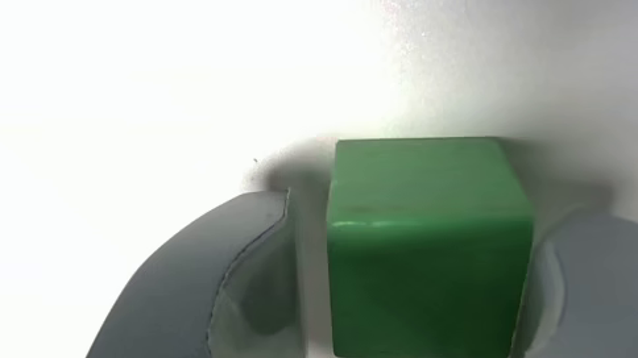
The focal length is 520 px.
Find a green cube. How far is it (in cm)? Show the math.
Position in the image: (431, 215)
Edge pixels: (328, 250), (530, 250)
Apparent size = 530 - 328 = 202 px
Real size ≈ 3.8 cm
Depth = focal length × real size / apparent size = 520 × 3.8 / 202 = 9.8 cm
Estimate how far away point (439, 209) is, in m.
0.099
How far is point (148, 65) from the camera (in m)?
0.129
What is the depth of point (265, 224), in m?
0.103
